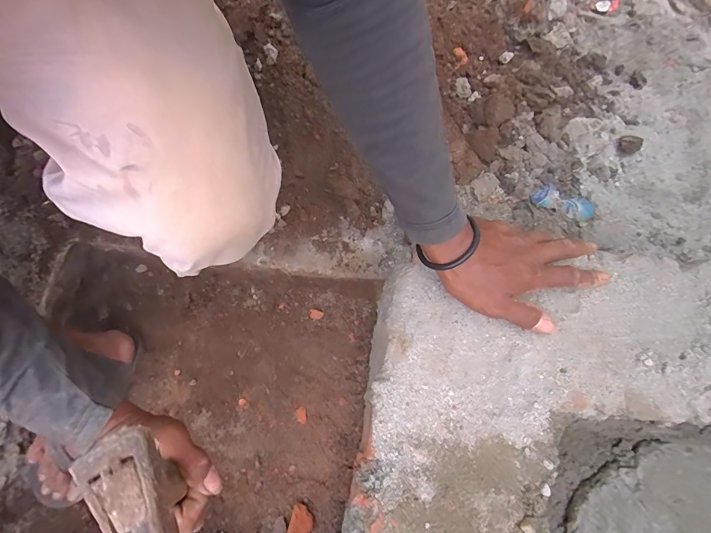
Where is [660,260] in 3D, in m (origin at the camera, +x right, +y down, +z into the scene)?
(0.297, -0.006, 0.365)

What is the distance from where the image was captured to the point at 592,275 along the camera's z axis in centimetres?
33.9

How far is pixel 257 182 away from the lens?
0.31m

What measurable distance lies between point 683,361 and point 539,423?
14.3 centimetres

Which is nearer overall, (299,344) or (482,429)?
(482,429)

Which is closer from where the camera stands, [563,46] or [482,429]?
[482,429]

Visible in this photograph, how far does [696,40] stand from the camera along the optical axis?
2.089 feet

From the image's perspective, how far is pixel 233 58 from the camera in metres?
0.33

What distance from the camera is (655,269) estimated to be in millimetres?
359

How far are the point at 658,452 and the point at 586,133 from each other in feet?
1.43

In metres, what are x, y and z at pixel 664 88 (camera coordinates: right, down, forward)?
(0.500, -0.287, 0.605)

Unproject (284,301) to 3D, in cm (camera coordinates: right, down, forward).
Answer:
(-12.3, 6.0, 64.9)

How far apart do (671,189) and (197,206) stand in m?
0.65

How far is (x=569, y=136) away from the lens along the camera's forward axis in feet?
1.81

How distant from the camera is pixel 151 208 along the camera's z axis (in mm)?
285

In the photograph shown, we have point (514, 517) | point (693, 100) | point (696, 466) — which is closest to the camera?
point (514, 517)

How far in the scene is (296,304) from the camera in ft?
2.12

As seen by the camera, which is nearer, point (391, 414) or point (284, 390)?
point (391, 414)

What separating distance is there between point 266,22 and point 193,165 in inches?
13.01

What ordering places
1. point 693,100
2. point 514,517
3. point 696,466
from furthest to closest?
1. point 693,100
2. point 696,466
3. point 514,517

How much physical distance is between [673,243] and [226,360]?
2.237 feet

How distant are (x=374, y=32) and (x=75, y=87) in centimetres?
20.9

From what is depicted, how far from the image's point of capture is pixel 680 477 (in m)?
0.47
